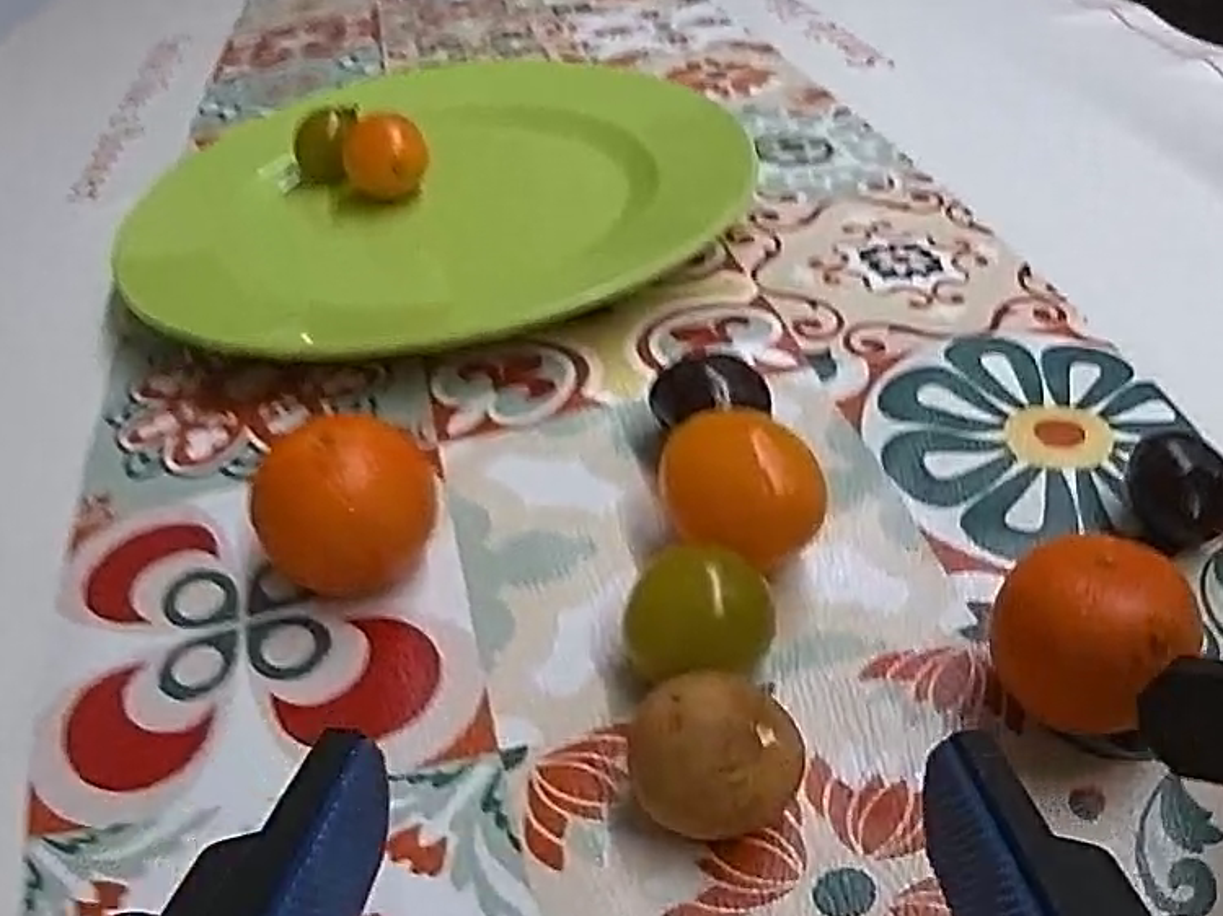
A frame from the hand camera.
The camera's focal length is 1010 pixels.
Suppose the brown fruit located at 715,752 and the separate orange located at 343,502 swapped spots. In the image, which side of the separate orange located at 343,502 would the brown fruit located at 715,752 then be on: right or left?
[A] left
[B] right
[A]
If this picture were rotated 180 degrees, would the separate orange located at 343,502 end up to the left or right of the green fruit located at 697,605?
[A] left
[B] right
[B]
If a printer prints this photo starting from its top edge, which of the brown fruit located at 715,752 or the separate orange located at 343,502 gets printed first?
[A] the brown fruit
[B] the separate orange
[B]
